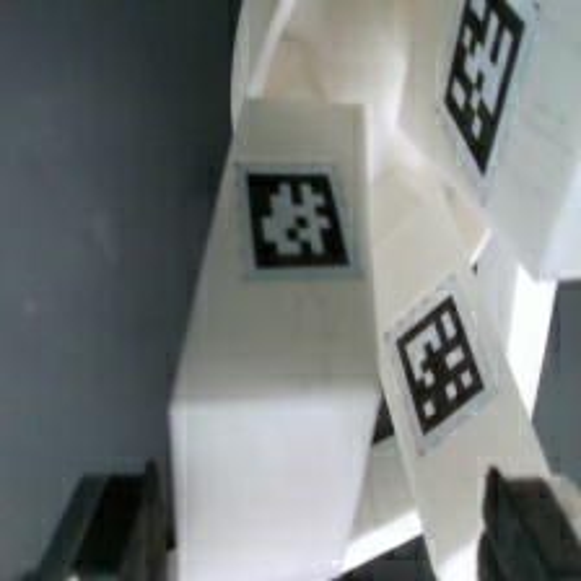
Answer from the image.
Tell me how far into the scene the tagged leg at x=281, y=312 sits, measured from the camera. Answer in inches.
2.8 inches
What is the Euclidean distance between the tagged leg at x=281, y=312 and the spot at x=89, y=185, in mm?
116 millimeters
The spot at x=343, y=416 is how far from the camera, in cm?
6.8 centimeters
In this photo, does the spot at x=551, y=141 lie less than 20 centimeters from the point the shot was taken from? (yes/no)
yes
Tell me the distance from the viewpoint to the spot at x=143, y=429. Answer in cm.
21.5 centimeters
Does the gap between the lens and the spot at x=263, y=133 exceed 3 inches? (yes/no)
yes
